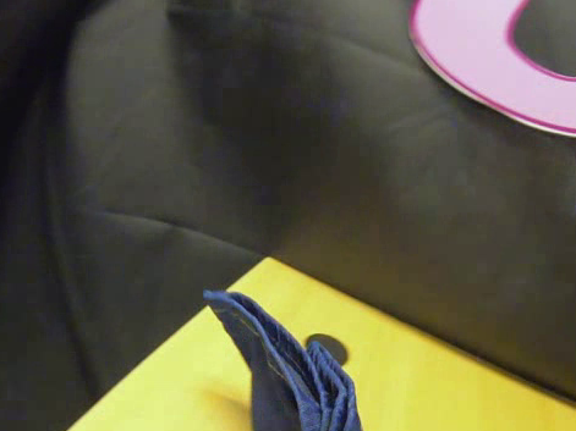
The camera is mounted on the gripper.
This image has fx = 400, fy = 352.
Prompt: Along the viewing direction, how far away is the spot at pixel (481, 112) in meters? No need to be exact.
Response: 0.38

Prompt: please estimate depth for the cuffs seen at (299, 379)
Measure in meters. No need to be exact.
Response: 0.17

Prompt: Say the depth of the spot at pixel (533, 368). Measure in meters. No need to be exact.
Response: 0.43

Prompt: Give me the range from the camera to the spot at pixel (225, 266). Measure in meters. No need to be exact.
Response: 0.60

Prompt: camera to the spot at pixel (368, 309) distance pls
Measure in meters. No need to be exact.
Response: 0.53

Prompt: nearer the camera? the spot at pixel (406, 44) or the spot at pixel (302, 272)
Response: spot at pixel (406, 44)

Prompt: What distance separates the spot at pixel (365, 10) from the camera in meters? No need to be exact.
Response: 0.40

